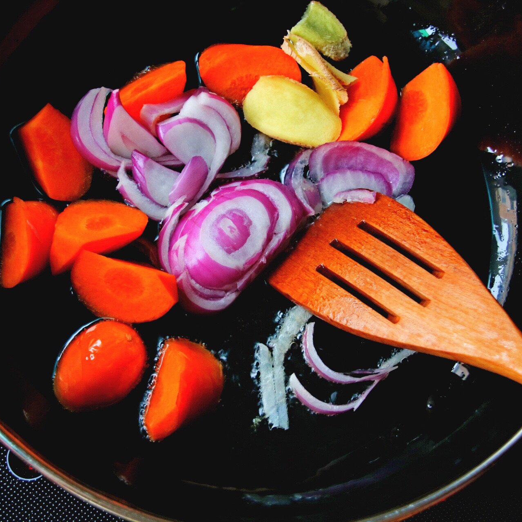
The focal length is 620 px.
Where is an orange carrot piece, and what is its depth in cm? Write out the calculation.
Location: (122, 288)
Endpoints: (71, 275), (176, 302)
Size in the image = √((176 − 71)² + (302 − 275)²) = 108 px
Actual size ≈ 4.7 cm
Distance from the camera = focal length × actual size / size in the image = 620 × 4.7 / 108 = 27.0 cm
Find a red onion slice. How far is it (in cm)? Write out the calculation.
Location: (228, 240)
Endpoints: (178, 286), (287, 189)
Size in the image = √((287 − 178)² + (286 − 189)²) = 146 px
Actual size ≈ 6.4 cm
Distance from the camera = focal length × actual size / size in the image = 620 × 6.4 / 146 = 27.2 cm
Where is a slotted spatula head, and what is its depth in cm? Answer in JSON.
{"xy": [396, 284], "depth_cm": 26.9}
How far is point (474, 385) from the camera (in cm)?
28.4
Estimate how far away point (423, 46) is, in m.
0.309
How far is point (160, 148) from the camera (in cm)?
28.8
